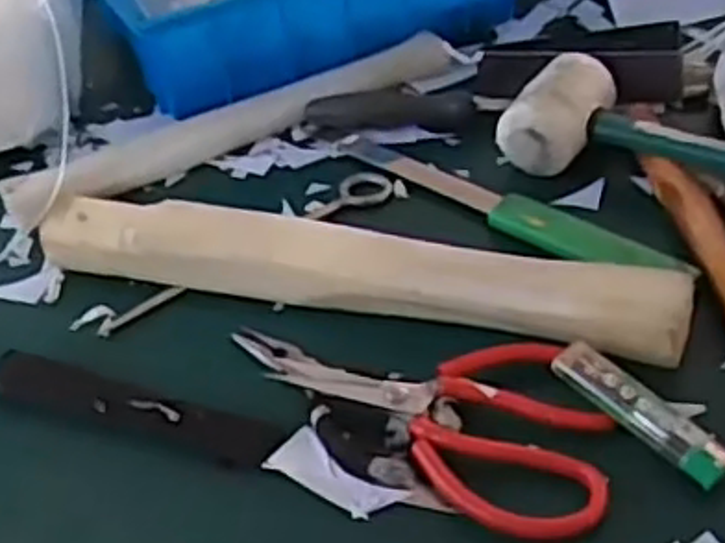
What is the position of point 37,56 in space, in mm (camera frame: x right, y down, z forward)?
(-197, -131, 640)

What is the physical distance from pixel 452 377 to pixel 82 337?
0.632ft

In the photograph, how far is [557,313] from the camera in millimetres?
485

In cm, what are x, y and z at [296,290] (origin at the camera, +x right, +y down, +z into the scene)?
(-3.3, 1.0, 53.1)

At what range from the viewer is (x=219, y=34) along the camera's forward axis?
641 mm

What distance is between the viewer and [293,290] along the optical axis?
0.531 meters

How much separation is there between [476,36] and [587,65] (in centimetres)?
13.9

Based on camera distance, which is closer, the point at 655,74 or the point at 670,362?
the point at 670,362

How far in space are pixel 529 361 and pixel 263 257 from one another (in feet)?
0.494

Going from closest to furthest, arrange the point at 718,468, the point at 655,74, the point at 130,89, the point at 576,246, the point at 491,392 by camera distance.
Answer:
the point at 718,468 → the point at 491,392 → the point at 576,246 → the point at 655,74 → the point at 130,89

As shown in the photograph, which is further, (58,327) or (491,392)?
(58,327)

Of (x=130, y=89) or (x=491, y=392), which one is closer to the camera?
(x=491, y=392)

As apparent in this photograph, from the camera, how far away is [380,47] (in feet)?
2.275

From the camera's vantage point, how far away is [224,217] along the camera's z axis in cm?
53.9

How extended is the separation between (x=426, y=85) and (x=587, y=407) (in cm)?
30.2

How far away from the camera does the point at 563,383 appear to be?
458mm

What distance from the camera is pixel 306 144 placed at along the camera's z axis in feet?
2.125

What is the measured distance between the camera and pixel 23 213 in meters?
0.608

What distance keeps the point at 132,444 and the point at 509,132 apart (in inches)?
10.49

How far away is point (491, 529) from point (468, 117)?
11.36 inches

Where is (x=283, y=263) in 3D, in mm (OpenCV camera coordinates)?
(-40, -4, 530)

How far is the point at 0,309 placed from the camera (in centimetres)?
56.0

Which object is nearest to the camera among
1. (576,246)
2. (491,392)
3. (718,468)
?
(718,468)
